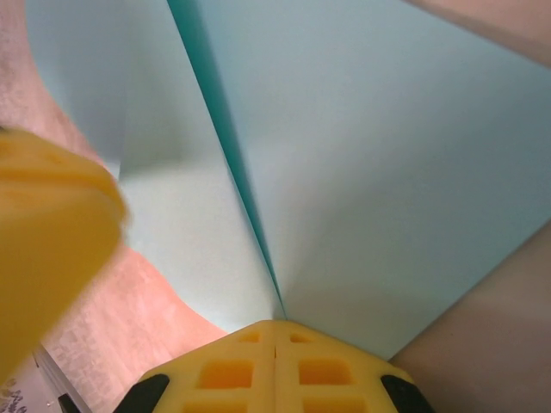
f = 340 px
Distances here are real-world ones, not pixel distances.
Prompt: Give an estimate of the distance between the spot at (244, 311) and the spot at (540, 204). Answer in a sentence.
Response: A string stretched from the spot at (244, 311) to the spot at (540, 204) would measure 7.8 cm.

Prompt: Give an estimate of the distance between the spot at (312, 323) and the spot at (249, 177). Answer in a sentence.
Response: A string stretched from the spot at (312, 323) to the spot at (249, 177) would measure 4.0 cm.

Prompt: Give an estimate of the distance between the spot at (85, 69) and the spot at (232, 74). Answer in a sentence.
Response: A string stretched from the spot at (85, 69) to the spot at (232, 74) would measure 8.7 cm.

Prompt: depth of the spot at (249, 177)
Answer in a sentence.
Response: From the lens, the spot at (249, 177) is about 8.5 cm away.

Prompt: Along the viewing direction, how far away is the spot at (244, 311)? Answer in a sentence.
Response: The distance from the camera to the spot at (244, 311) is 10.1 cm.

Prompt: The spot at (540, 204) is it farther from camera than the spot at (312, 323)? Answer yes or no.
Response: no

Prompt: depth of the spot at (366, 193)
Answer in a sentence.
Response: The range from the camera to the spot at (366, 193) is 6.5 cm.

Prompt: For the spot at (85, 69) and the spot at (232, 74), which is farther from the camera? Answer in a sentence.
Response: Ranking the spot at (85, 69) and the spot at (232, 74) by depth, the farther comes out as the spot at (85, 69).

